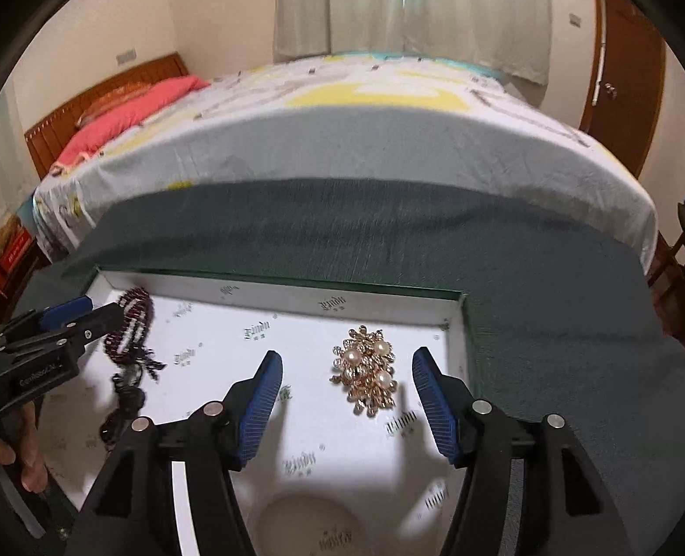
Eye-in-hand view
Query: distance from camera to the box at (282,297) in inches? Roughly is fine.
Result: ~7 in.
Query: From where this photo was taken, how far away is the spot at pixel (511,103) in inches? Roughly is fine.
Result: ~15 in.
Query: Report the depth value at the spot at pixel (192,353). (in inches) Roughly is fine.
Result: ~6 in.
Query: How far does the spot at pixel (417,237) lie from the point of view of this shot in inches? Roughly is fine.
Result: ~9 in.
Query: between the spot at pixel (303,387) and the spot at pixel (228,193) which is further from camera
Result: The spot at pixel (228,193).
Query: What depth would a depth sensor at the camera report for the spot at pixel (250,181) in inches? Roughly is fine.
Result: ~13 in.
